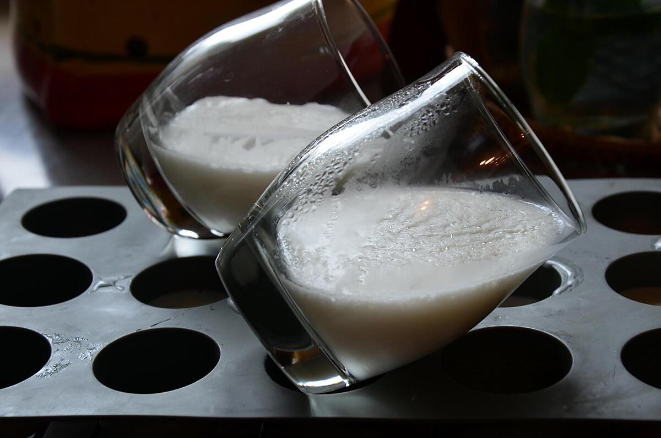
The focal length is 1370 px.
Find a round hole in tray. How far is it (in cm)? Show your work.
Location: (507, 360)
Edges: (440, 360), (570, 360)
Size in pixels = 570 - 440 = 130 px
True size ≈ 4.0 cm
Distance = focal length · true size / size in pixels = 1370 · 4.0 / 130 = 42.2 cm
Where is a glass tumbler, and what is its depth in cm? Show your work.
Location: (399, 230)
Edges: (255, 334), (531, 132)
Size in pixels = √((531 - 255)² + (334 - 132)²) = 342 px
True size ≈ 9.3 cm
Distance = focal length · true size / size in pixels = 1370 · 9.3 / 342 = 37.3 cm
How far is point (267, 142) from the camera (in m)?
0.446
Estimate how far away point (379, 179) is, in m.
0.372
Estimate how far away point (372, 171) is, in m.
0.372
